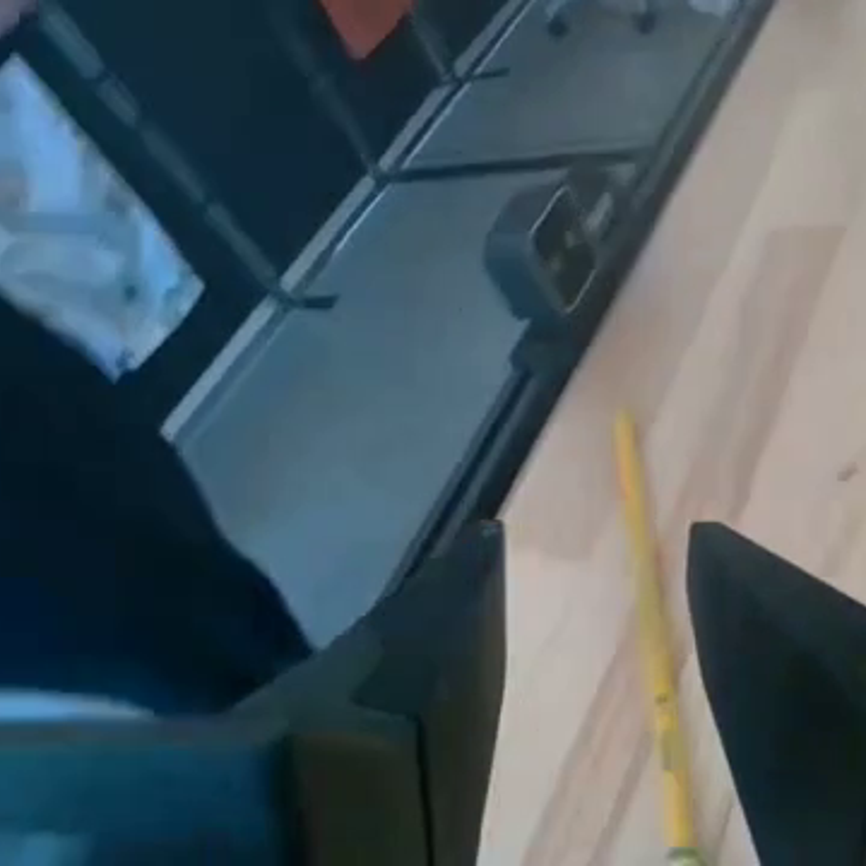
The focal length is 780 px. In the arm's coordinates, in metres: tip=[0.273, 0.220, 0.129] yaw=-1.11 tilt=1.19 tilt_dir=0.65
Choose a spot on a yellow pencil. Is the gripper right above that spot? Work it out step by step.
Yellow pencil: at (653, 629)
Spot straight below the gripper: (791, 841)
Offset right in the picture ~ -0.028 m
Offset up in the picture ~ 0.063 m
Picture right, in the arm's axes = (cos(yaw), sin(yaw)) = (cos(-1.11), sin(-1.11)) = (0.445, -0.896)
Picture up, in the arm's axes = (-sin(yaw), cos(yaw)) = (0.896, 0.445)
Move = offset right * picture right + offset up * picture up = -0.028 * (0.445, -0.896) + 0.063 * (0.896, 0.445) = (0.044, 0.053) m
Goal = tip + move = (0.273, 0.220) + (0.044, 0.053) = (0.317, 0.273) m
Length of the move = sqrt(0.044**2 + 0.053**2) = 0.069 m
Lined up (within 0.02 m)? 0.069 >= 0.02, so no
